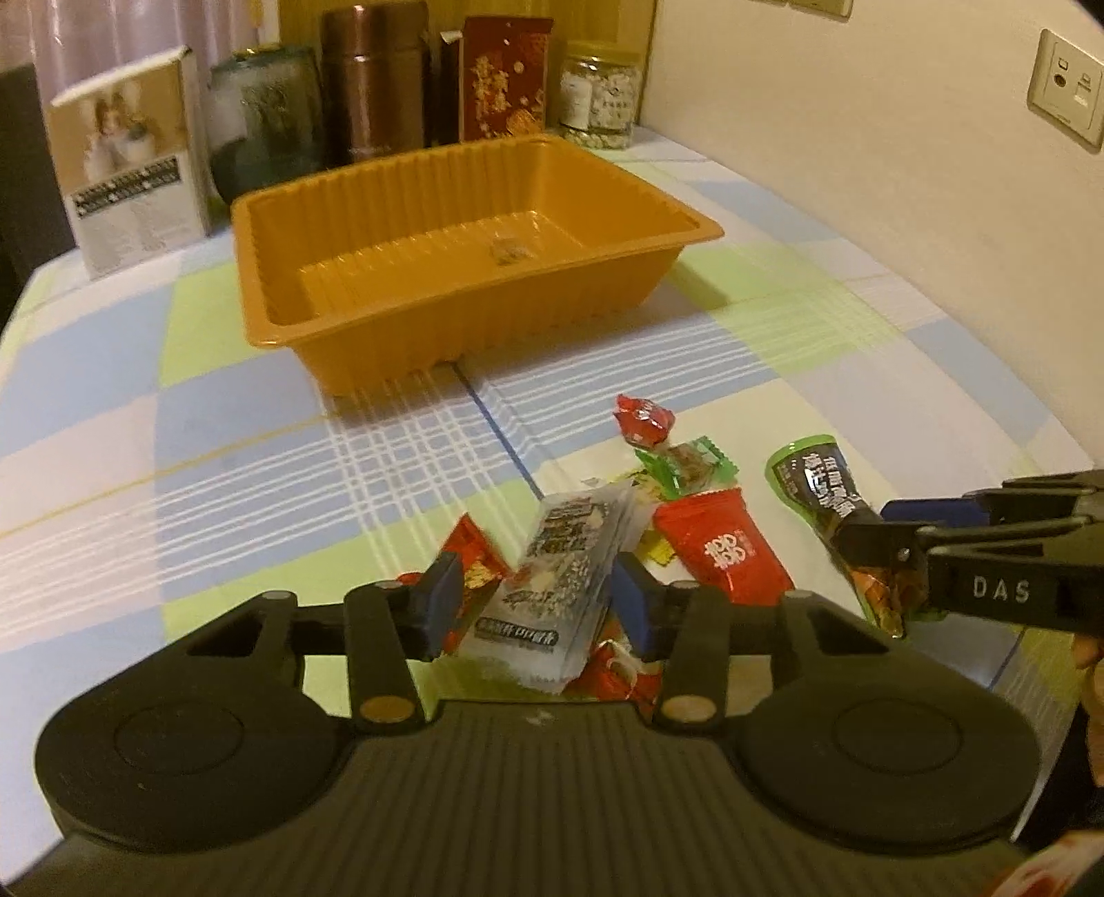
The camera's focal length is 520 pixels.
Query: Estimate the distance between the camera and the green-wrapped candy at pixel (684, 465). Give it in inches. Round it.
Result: The green-wrapped candy at pixel (684, 465) lies at roughly 9 inches from the camera.
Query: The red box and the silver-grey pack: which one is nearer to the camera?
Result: Between the red box and the silver-grey pack, the lens is nearest to the silver-grey pack.
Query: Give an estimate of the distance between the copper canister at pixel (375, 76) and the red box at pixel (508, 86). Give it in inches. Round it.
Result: The real-world distance between the copper canister and the red box is approximately 6 inches.
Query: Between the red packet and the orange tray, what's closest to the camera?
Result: Of the red packet and the orange tray, the camera is closer to the red packet.
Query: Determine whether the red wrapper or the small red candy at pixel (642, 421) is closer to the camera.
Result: Checking the red wrapper against the small red candy at pixel (642, 421), the one with less depth is the red wrapper.
